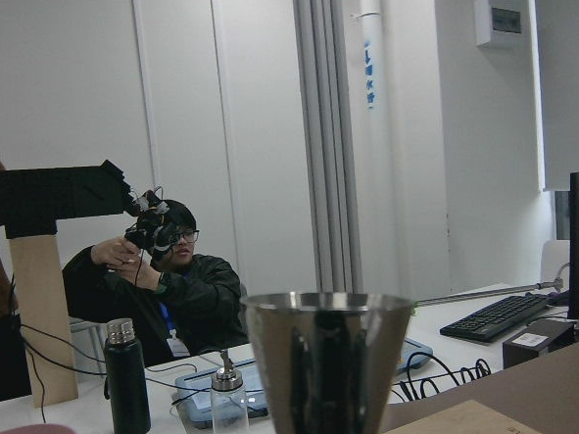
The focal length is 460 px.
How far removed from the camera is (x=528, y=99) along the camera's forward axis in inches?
107.54

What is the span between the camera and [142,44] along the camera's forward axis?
241.5 cm

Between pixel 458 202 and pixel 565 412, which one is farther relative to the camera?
pixel 458 202

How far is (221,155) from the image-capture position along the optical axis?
2.628m

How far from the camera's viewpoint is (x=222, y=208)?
264.0 cm

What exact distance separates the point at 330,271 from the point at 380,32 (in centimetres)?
245.2

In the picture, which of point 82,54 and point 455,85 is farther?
point 455,85

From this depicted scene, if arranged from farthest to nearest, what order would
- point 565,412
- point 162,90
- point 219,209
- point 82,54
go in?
1. point 219,209
2. point 162,90
3. point 82,54
4. point 565,412

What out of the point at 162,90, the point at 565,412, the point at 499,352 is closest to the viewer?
the point at 565,412

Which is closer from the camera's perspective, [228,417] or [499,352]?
[228,417]

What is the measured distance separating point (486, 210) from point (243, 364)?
197.0 centimetres

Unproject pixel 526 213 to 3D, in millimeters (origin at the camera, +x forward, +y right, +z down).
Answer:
(2752, 1427, -23)

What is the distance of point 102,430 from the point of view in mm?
917

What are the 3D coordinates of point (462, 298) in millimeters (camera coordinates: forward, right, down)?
(1653, 629, 295)

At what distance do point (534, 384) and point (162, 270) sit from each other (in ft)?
3.960

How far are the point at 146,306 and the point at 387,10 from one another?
2.185 m

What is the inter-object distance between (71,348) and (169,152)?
158.7 cm

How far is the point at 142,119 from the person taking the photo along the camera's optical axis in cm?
243.3

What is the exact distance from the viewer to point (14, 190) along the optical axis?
99.9 cm

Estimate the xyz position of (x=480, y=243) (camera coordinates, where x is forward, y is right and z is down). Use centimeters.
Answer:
(260.2, 108.8, 15.1)

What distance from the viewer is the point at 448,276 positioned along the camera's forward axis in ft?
8.284

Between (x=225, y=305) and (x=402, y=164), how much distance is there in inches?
63.34

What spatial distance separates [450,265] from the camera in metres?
2.514
